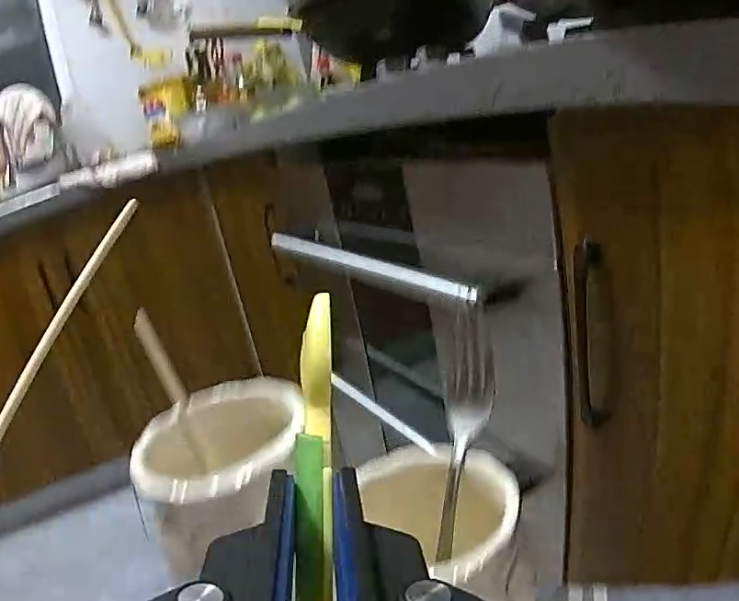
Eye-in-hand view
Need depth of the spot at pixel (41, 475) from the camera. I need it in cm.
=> about 121cm
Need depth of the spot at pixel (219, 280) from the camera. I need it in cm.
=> about 135cm
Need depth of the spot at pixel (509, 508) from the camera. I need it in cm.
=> about 20cm
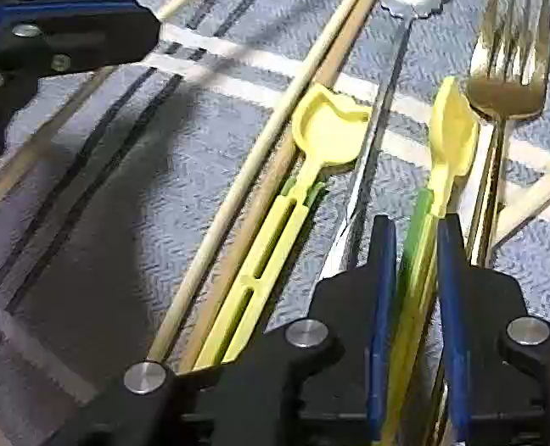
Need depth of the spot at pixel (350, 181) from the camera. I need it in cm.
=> about 15cm
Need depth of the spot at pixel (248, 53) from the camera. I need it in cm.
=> about 19cm
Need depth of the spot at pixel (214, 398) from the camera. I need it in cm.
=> about 8cm
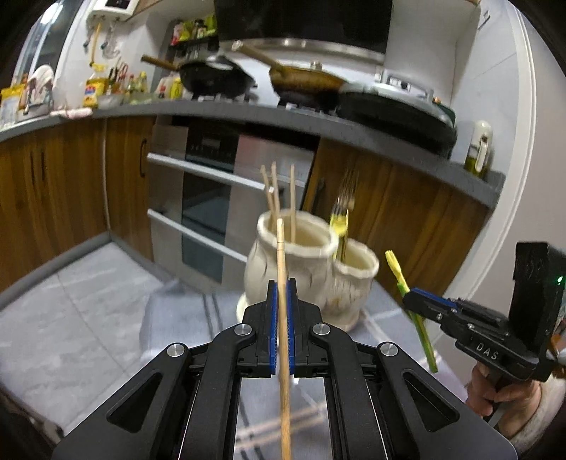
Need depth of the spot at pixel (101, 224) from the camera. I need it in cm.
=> about 92cm
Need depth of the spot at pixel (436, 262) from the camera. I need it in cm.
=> about 43cm
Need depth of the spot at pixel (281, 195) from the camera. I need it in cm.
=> about 52cm
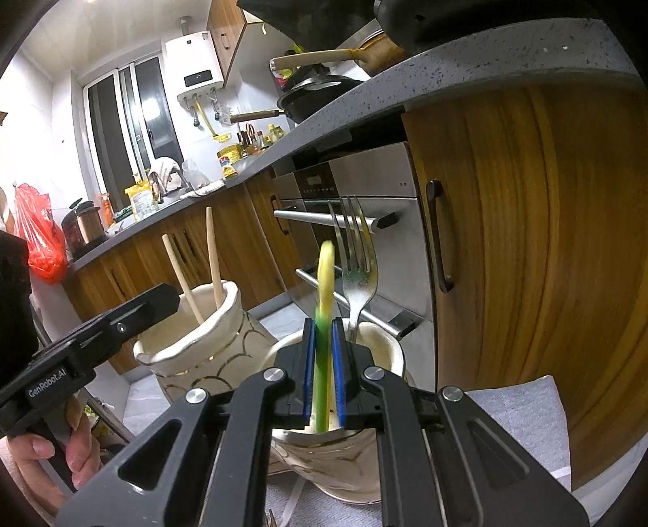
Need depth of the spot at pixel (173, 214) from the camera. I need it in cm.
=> about 103cm
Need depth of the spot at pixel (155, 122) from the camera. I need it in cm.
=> about 135cm
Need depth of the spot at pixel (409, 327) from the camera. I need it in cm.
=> about 43cm
